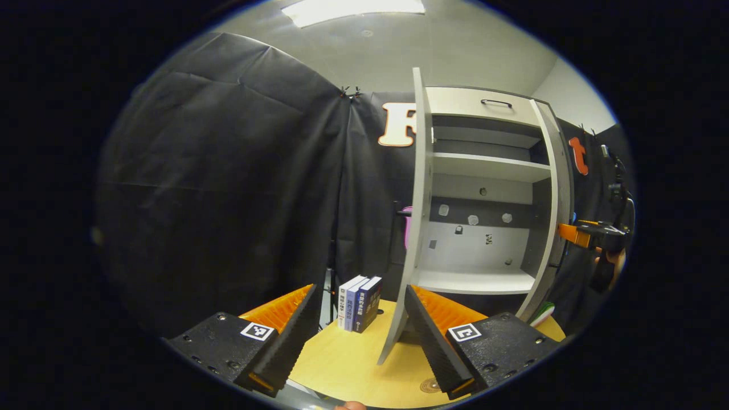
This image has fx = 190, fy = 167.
**Question:** Camera distance of the cabinet at (x=484, y=171), in millimeters? Leave out the unit.
**Answer:** 545

